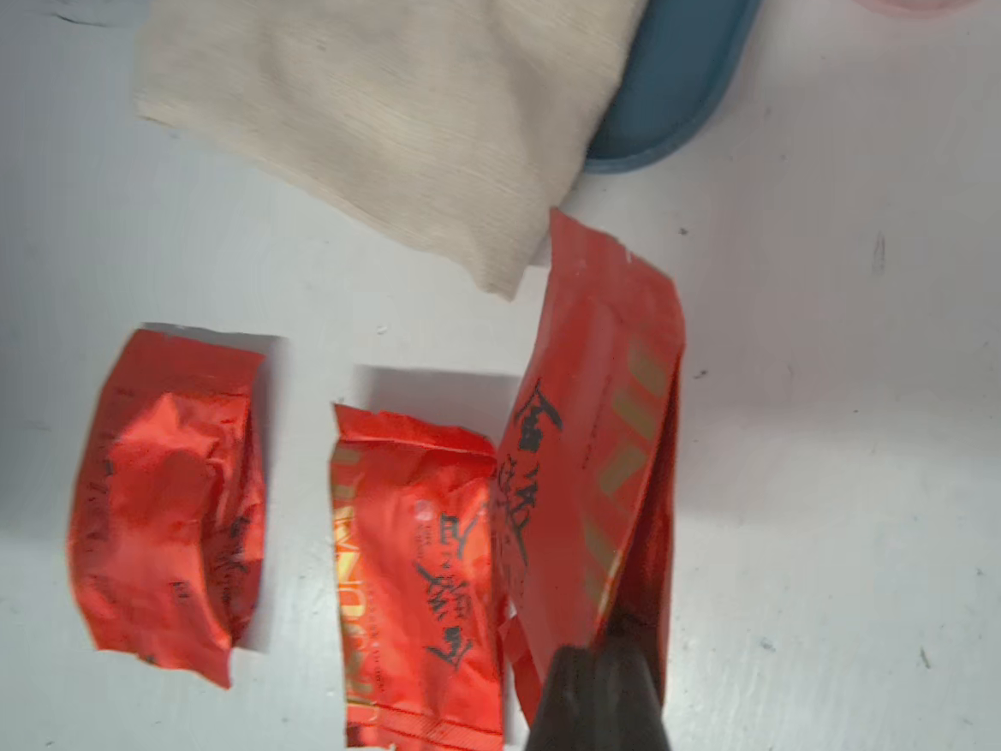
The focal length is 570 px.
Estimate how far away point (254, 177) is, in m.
0.193
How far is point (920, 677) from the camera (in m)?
0.160
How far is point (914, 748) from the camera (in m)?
0.160
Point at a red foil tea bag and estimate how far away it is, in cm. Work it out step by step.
Location: (166, 542)
Edges: (141, 657), (209, 344)
Span in pixels = √((209 - 141)² + (657 - 344)²) = 320 px
Actual span ≈ 10.1 cm
Depth = focal length × actual span / span in pixels = 570 × 10.1 / 320 = 18.0 cm
